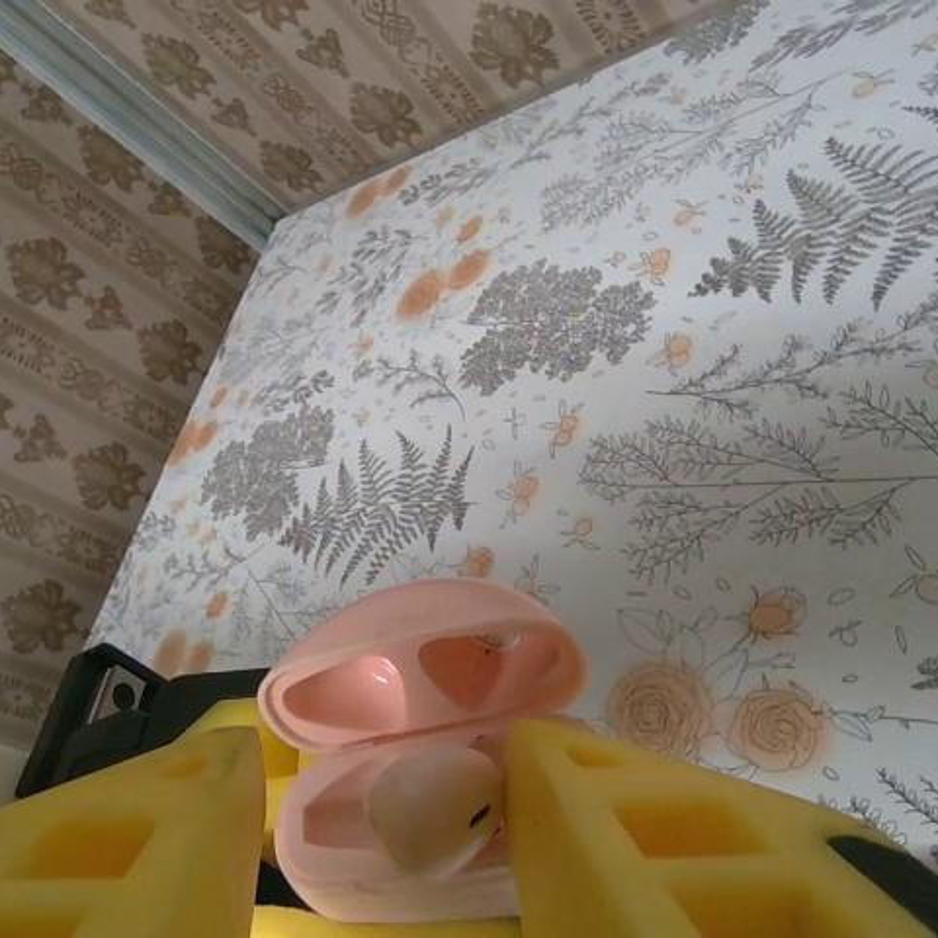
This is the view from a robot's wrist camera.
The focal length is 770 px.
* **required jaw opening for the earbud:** 1.6 cm
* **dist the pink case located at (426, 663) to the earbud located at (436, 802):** 2.1 cm
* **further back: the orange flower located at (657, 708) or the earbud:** the orange flower
